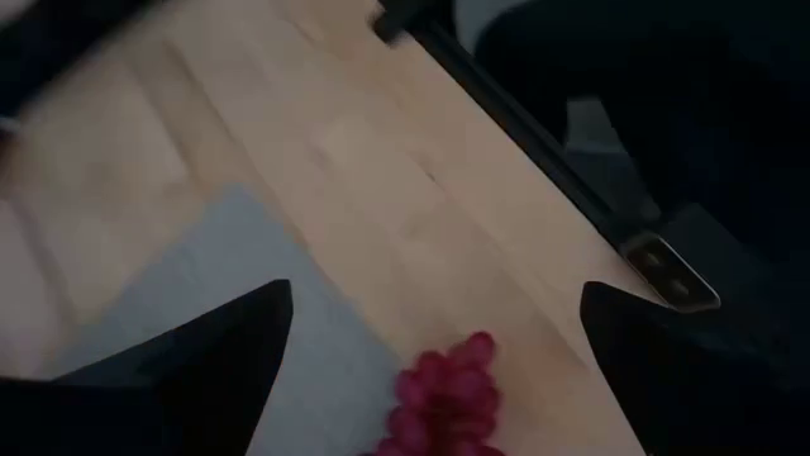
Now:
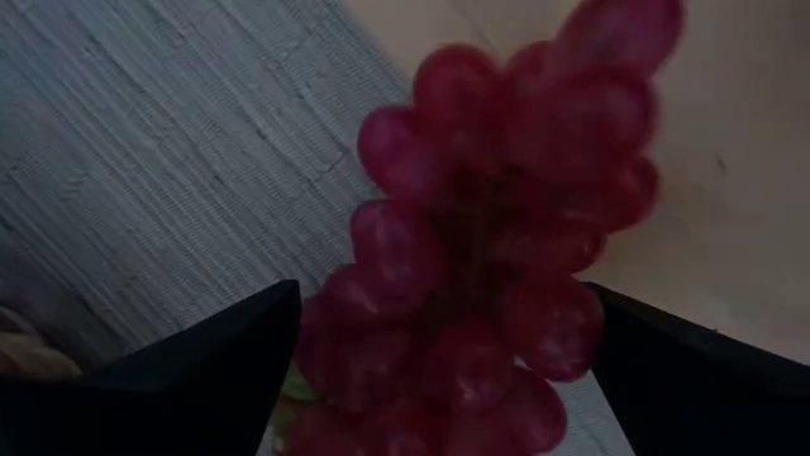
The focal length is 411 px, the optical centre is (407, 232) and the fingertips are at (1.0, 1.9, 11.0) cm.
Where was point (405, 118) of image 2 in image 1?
[411, 375]
